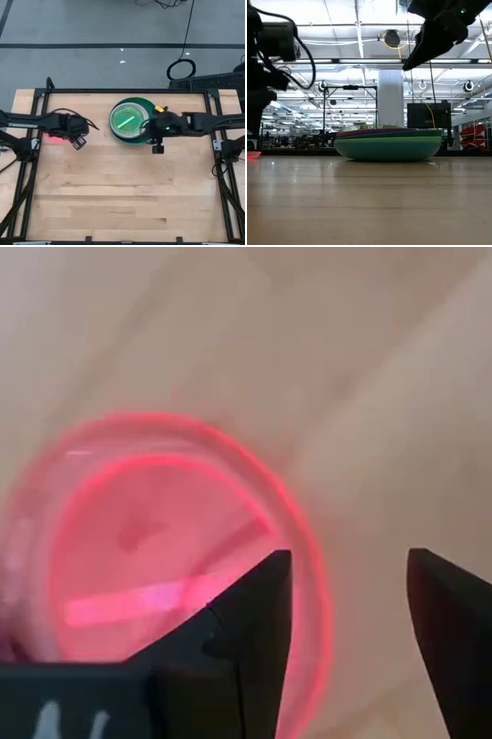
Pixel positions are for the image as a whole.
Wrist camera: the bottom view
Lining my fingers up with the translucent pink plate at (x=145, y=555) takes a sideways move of 3.2 inches to the left.
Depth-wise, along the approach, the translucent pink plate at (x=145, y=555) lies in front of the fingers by 3.0 inches.
